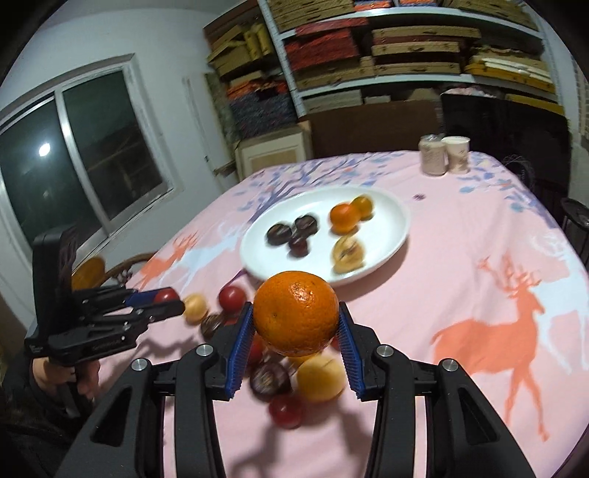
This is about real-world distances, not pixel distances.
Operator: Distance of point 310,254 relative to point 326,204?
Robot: approx. 14.1 centimetres
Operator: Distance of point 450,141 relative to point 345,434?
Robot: approx. 58.5 centimetres
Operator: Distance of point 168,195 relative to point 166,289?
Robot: approx. 138.2 centimetres
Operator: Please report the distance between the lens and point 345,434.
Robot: approx. 13.0 centimetres
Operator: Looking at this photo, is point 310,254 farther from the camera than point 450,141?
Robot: nope
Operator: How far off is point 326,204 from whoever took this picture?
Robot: approx. 42.6 centimetres
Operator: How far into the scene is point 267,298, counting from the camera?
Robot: approx. 10.3 centimetres
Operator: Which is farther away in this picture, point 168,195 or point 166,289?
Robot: point 168,195
